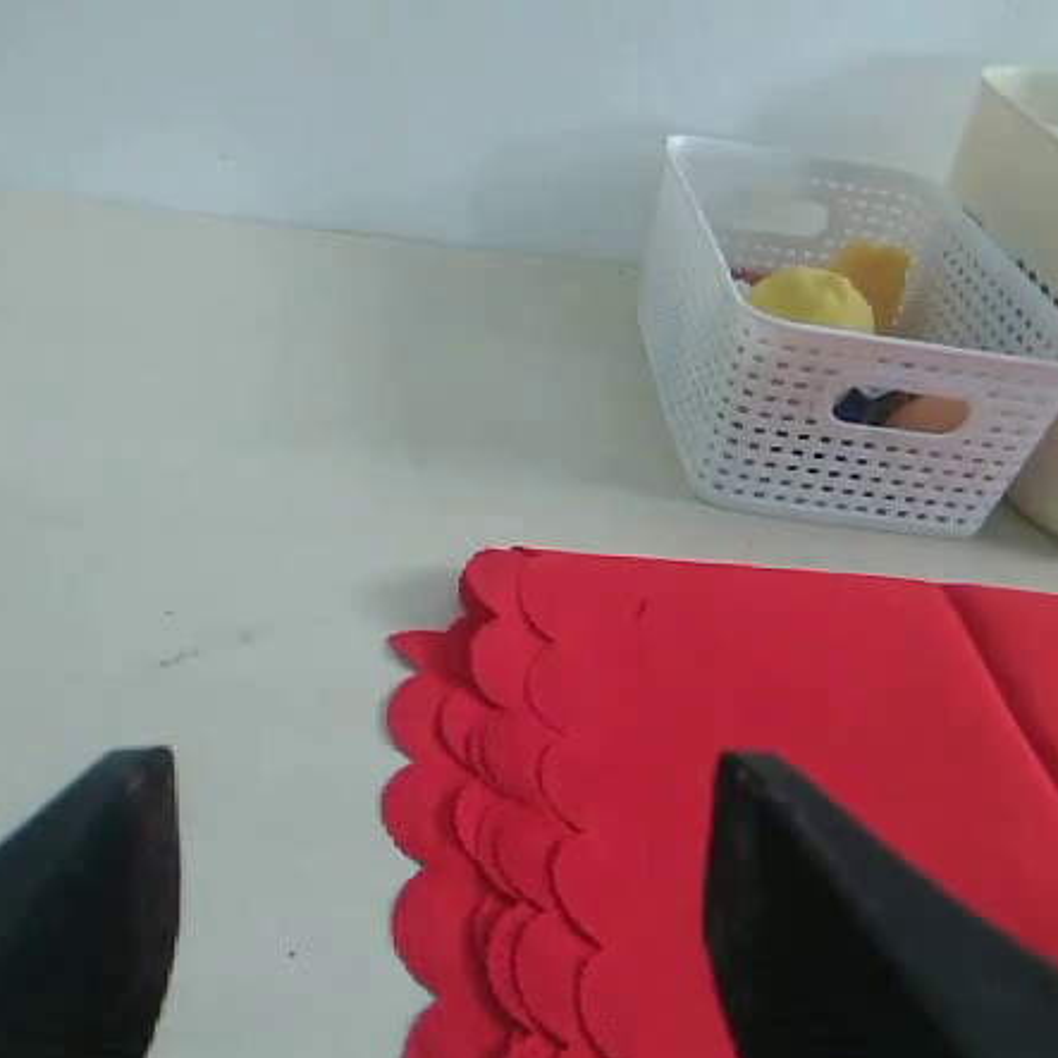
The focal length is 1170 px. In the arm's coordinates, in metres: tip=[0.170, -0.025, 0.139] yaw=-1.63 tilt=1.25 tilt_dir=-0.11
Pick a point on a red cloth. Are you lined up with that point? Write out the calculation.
Red cloth: pixel (1016, 739)
Where the gripper would land if it went straight down: below the picture
Error right in the picture ~ 0.218 m
Error up in the picture ~ 0.186 m
Picture right, in the arm's axes = (cos(yaw), sin(yaw)) = (cos(-1.63), sin(-1.63)) = (-0.059, -0.998)
Picture up, in the arm's axes = (-sin(yaw), cos(yaw)) = (0.998, -0.059)
Move = error right * picture right + error up * picture up = 0.218 * (-0.059, -0.998) + 0.186 * (0.998, -0.059) = (0.173, -0.229) m
New position = tip + move = (0.170, -0.025) + (0.173, -0.229) = (0.343, -0.254) m
Length of the move = sqrt(0.173**2 + (-0.229)**2) = 0.287 m
Lined up (within 0.02 m)? 0.287 >= 0.02, so no
